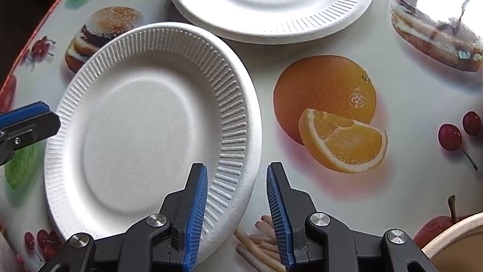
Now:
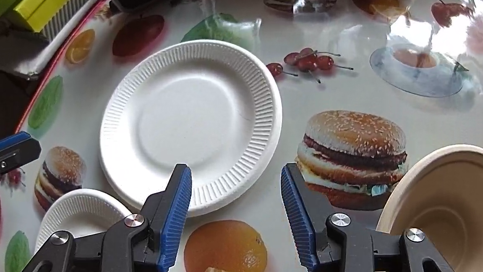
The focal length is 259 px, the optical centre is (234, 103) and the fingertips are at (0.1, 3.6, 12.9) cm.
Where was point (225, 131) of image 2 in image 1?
out of view
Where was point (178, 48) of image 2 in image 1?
out of view
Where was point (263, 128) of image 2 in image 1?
out of view
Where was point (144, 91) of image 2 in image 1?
out of view
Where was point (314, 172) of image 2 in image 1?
[409, 25]
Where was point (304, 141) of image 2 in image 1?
[395, 0]
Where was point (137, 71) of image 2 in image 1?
out of view
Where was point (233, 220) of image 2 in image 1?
[334, 55]
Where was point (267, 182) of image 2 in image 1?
[366, 25]
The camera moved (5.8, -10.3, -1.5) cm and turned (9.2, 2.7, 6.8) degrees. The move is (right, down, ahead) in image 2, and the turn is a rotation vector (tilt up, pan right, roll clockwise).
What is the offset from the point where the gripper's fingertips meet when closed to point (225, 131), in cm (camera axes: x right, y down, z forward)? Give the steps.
Same point in image 1: out of view, so can't triangulate
Estimated depth ~ 22.6 cm
Right of the camera = (x - centre x) * depth / focal length = (225 - 234) * 22.6 / 259 = -0.8 cm
Down from the camera = (y - centre y) * depth / focal length = (131 - 103) * 22.6 / 259 = 2.4 cm
From the fingertips = (right, down, depth) - fingertips = (-0.8, 2.4, 22.6) - (0.1, 3.6, 12.9) = (-0.9, -1.2, 9.7) cm
Between the fingers? no
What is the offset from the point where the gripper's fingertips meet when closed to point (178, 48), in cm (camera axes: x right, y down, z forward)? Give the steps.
Same point in image 1: out of view, so can't triangulate
Estimated depth ~ 27.0 cm
Right of the camera ~ -6.0 cm
Down from the camera ~ -5.9 cm
From the fingertips = (right, down, depth) - fingertips = (-6.0, -5.9, 27.0) - (0.1, 3.6, 12.9) = (-6.1, -9.5, 14.1) cm
Between the fingers? no
